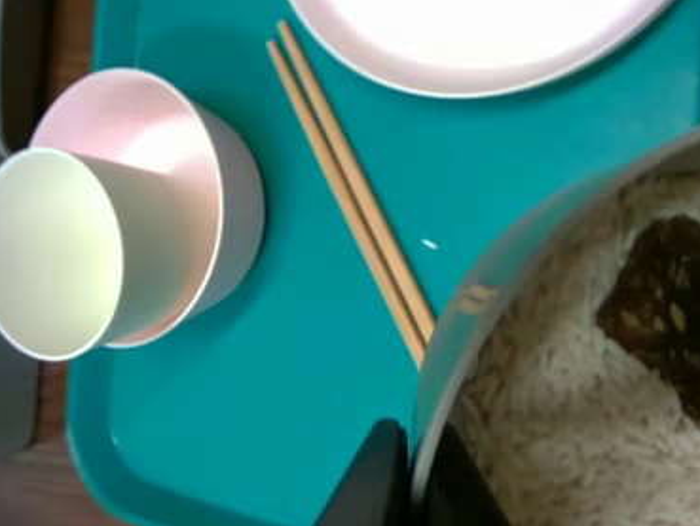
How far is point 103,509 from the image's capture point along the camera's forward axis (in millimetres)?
358

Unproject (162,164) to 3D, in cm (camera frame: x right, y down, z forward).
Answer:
(-9.4, -5.0, 32.0)

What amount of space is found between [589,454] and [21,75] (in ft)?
1.16

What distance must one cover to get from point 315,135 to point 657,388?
19.8 cm

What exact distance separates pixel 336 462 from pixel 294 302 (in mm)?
76

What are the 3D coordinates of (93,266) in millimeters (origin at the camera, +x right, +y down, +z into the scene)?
(-100, 1, 255)

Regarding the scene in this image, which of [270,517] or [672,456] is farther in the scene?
[270,517]

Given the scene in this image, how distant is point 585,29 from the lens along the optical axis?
22.0cm

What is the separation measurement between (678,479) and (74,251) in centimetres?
22.6

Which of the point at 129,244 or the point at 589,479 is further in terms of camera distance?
the point at 129,244

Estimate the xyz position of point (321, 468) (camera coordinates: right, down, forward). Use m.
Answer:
(-0.012, 0.095, 0.293)

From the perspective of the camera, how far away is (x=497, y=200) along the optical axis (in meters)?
0.25

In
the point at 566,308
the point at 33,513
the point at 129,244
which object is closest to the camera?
the point at 566,308

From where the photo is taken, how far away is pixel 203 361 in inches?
12.66

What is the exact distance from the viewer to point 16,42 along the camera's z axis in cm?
34.5

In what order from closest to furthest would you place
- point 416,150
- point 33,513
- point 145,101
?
point 416,150 < point 145,101 < point 33,513

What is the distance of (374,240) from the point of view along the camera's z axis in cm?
27.1

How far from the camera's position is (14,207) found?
9.89 inches

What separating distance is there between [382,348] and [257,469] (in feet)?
0.30

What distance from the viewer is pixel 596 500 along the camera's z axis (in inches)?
4.66

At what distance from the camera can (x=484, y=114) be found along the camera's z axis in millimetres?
250

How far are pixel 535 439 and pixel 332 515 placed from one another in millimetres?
64

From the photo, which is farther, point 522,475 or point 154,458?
point 154,458
